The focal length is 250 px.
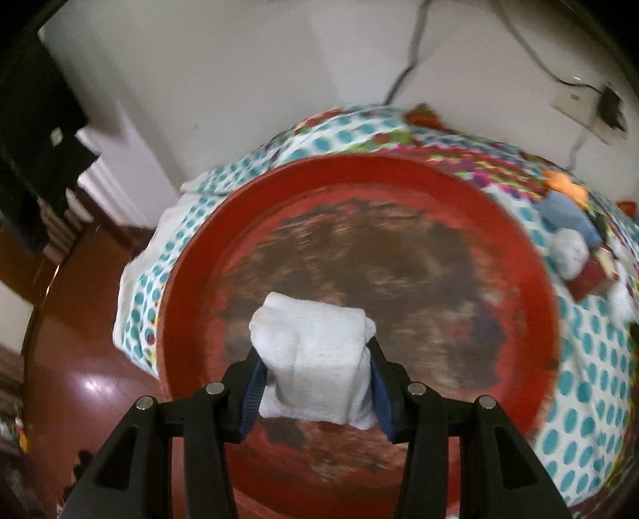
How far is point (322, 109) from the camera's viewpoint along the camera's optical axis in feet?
1.234

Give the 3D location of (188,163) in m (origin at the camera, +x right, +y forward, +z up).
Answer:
(-0.374, 0.600, 0.329)

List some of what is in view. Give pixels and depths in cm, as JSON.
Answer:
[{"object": "red tray", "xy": [187, 255], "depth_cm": 19.5}]

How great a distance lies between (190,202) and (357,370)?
23.16 inches

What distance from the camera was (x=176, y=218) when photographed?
0.506 meters

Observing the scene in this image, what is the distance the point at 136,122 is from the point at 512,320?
909 millimetres

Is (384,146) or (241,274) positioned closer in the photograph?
(241,274)

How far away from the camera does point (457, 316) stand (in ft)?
0.563

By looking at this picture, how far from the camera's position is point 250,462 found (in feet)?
0.438

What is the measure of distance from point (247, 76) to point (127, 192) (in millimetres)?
888

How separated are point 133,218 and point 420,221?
142.7 centimetres

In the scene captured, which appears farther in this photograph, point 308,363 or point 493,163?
point 493,163

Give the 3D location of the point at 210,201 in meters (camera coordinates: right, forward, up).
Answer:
(-0.244, 0.515, 0.173)

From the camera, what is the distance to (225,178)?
509 mm

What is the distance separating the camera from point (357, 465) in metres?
0.129

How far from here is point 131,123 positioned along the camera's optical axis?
474 mm

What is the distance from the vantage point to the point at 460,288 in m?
0.183
